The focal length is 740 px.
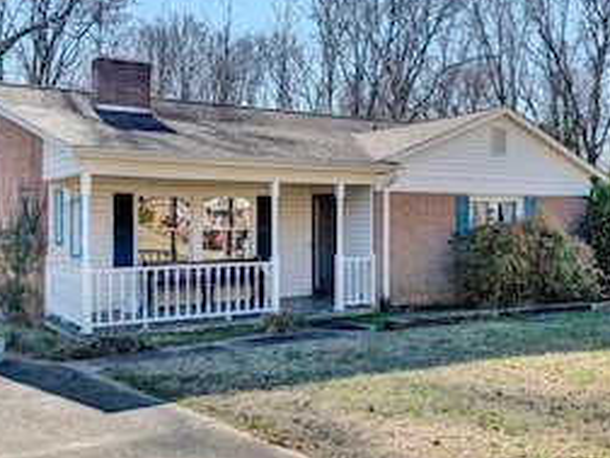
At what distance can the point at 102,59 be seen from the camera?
15.5 metres

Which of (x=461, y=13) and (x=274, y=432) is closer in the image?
(x=274, y=432)

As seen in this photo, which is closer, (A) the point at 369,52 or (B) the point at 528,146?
(B) the point at 528,146

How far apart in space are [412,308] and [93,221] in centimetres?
667

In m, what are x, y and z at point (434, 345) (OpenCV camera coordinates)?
(1.95, 1.72, 11.05)

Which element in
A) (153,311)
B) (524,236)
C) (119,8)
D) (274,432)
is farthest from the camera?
(119,8)

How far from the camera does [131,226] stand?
1417 centimetres

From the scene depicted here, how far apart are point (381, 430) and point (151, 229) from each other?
883 cm

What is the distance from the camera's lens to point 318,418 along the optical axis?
7192mm

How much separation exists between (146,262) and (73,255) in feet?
4.39

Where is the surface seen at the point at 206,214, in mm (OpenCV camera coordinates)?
(-1952, -308, 14955)

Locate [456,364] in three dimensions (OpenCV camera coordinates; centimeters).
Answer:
(198, 176, 963)

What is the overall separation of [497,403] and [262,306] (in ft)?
24.8

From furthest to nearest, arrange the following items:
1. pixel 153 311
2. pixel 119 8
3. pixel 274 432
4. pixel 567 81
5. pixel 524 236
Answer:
1. pixel 567 81
2. pixel 119 8
3. pixel 524 236
4. pixel 153 311
5. pixel 274 432

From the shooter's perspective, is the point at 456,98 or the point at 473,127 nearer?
the point at 473,127

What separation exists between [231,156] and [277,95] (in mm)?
27383

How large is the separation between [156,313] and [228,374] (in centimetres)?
437

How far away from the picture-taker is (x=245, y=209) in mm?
15252

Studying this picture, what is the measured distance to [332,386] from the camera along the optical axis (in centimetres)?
849

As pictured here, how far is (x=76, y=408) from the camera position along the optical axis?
7.88 meters

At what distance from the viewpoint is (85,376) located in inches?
370

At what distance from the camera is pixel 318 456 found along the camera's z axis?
242 inches

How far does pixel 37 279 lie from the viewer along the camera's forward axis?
15251 millimetres
